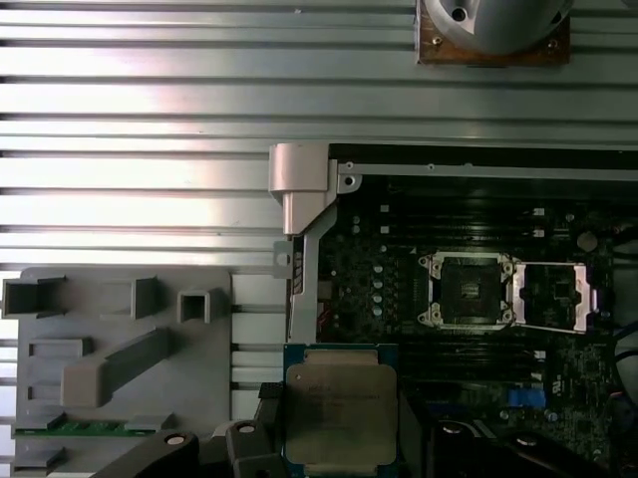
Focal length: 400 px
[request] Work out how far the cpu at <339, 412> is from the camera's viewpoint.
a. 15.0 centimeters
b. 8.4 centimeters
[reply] a
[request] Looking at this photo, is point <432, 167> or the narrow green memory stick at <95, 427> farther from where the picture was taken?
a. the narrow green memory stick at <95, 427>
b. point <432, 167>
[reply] a
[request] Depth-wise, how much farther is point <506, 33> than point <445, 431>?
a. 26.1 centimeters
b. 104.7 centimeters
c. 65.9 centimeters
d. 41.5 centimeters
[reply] a
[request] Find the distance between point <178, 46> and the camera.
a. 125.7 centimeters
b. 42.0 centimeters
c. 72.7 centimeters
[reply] b
